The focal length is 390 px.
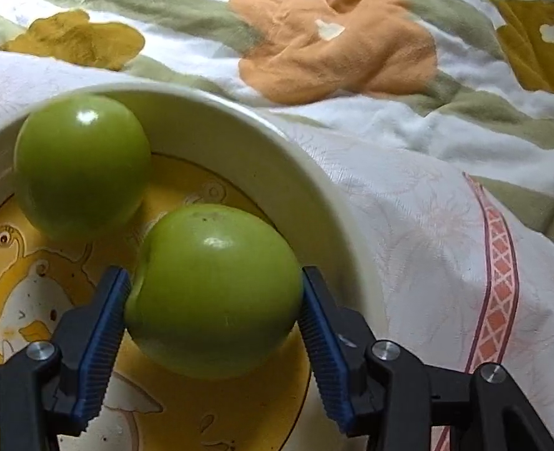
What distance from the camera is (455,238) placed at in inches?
6.19

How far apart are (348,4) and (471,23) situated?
175 millimetres

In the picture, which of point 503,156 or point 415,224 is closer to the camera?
point 415,224

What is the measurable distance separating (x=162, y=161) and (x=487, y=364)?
143 millimetres

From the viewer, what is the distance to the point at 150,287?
97mm

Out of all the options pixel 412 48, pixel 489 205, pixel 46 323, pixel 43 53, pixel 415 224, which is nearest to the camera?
pixel 46 323

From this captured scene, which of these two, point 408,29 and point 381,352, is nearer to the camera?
point 381,352

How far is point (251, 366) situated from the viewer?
0.344 ft

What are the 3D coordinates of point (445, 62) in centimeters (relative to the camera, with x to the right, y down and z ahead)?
(21.5, -18.8, 40.8)

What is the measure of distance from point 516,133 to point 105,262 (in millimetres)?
433

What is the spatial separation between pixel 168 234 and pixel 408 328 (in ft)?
0.330

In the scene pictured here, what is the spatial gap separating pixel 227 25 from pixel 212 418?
439mm

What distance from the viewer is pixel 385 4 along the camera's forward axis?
0.437m

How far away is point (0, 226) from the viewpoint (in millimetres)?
145

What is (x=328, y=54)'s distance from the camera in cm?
40.9

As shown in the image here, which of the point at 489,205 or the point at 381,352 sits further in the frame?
the point at 489,205

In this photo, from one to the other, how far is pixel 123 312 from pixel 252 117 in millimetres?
80

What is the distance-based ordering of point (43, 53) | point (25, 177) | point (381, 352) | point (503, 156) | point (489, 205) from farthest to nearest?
point (43, 53), point (503, 156), point (489, 205), point (25, 177), point (381, 352)

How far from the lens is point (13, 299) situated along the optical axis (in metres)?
0.135

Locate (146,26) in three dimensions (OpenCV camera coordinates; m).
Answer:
(-0.167, -0.262, 0.436)

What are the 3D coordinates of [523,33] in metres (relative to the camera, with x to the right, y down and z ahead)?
(0.399, -0.271, 0.448)

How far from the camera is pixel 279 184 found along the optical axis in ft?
0.454

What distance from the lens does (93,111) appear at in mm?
115
